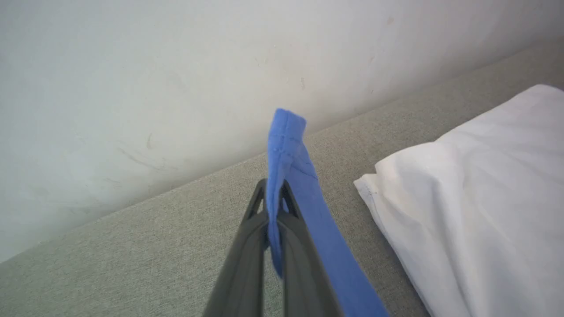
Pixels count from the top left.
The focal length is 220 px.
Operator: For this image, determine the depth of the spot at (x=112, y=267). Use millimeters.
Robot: 197 mm
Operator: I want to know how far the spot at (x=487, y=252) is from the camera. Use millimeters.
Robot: 150 mm
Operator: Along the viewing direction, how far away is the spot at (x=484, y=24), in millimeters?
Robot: 288 mm
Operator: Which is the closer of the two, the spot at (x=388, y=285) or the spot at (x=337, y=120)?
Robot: the spot at (x=388, y=285)
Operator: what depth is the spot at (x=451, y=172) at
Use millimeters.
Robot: 176 mm
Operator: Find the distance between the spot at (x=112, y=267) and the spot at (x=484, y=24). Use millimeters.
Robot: 536 mm
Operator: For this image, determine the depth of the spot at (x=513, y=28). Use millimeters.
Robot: 312 mm
